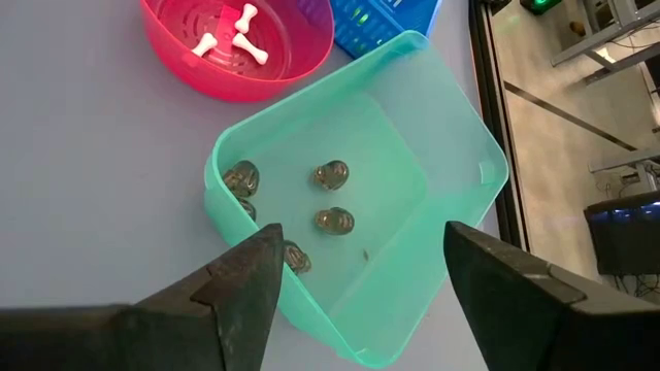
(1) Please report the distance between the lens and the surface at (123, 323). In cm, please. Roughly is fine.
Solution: 4 cm
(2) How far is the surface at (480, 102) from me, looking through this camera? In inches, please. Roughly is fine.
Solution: 15 in
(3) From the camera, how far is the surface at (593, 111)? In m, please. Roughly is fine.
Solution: 2.80 m
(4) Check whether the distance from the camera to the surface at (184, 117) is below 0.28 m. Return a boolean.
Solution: true
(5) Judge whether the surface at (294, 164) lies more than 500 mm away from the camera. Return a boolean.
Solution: false
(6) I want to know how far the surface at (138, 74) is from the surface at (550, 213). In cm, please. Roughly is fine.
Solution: 231 cm
